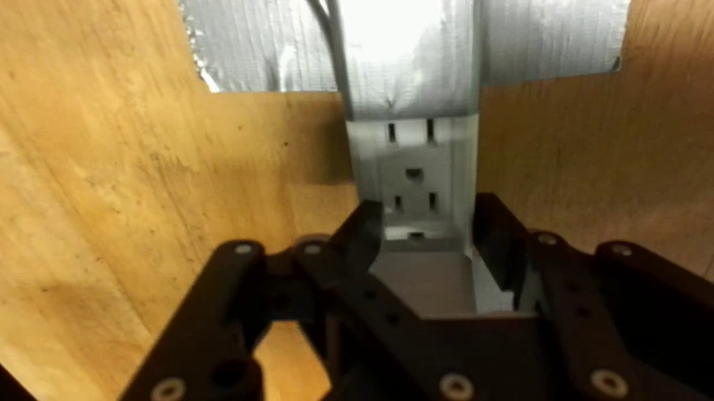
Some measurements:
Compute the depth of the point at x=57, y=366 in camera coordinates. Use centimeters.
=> Depth: 30.9 cm.
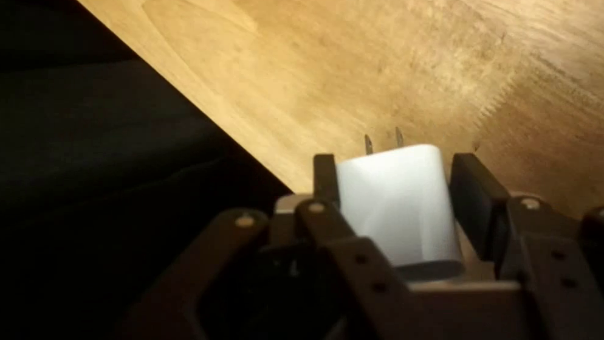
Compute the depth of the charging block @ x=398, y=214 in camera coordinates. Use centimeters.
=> Depth: 15.6 cm.
